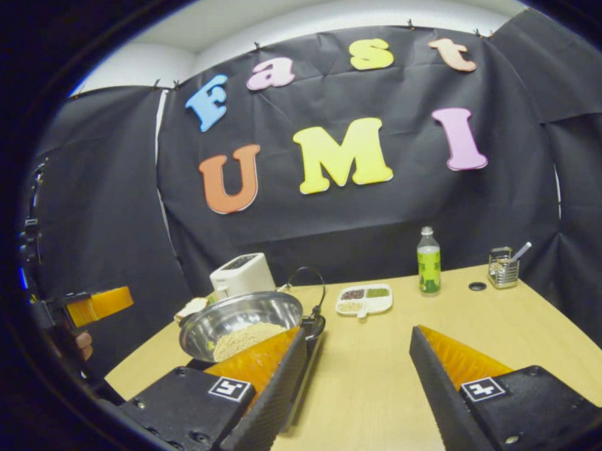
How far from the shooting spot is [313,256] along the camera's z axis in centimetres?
90.5

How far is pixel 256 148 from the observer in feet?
2.996

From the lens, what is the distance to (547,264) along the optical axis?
548 millimetres

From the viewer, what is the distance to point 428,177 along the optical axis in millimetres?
739

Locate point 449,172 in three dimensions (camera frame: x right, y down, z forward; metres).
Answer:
(0.537, -0.239, 0.700)

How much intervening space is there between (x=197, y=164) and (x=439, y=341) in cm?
115.8

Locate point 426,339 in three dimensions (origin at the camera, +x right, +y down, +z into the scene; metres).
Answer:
(0.070, 0.076, 0.102)

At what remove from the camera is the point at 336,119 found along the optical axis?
33.14 inches

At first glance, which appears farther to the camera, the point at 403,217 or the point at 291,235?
the point at 291,235

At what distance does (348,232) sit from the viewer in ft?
2.780

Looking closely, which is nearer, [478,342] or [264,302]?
[478,342]

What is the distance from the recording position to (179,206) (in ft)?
3.412

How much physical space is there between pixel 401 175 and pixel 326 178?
0.959 feet

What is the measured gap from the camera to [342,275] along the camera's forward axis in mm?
878

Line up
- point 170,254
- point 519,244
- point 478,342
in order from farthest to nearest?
1. point 170,254
2. point 519,244
3. point 478,342

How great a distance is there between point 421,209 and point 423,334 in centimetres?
75.8

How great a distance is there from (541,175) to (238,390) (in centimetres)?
114.9
